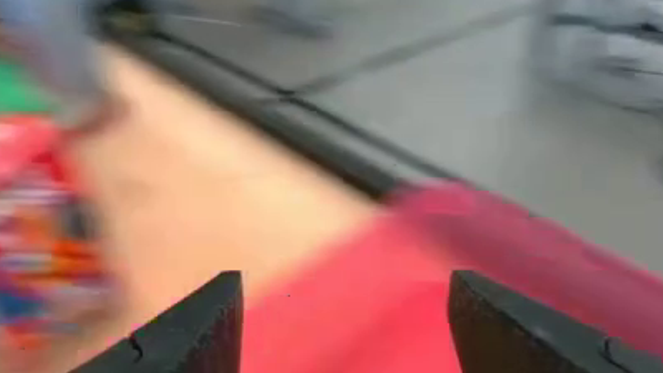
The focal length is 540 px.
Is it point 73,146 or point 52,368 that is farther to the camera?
point 73,146

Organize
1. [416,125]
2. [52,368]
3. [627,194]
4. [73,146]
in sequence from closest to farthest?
[52,368]
[73,146]
[627,194]
[416,125]

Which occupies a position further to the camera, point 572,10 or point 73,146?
point 572,10

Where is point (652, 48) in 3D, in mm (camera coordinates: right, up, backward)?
(1680, 722, -2952)

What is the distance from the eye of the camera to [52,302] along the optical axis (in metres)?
0.274

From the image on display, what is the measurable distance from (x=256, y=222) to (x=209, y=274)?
5.8cm

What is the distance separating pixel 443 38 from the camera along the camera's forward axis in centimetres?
311.5

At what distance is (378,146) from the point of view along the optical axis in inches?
85.81

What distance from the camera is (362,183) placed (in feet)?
1.333

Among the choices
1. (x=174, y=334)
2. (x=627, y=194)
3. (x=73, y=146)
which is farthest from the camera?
(x=627, y=194)

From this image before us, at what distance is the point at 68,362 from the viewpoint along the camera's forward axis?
0.923ft

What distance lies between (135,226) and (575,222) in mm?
1678

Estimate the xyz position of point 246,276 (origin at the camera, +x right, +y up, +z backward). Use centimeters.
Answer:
(-5.5, -5.8, -34.0)

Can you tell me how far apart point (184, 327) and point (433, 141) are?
2.180m

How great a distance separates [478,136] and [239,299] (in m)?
2.238

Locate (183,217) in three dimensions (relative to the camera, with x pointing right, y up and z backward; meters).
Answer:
(-0.110, -0.023, -0.387)

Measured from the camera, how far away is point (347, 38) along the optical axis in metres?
3.130

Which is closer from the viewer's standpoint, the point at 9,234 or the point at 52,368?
the point at 9,234

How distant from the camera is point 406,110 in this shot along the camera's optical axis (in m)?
2.435

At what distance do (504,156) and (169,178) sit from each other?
1853 mm

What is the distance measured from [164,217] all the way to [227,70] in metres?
2.509

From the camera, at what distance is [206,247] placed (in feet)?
1.186

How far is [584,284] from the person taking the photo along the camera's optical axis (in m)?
0.271
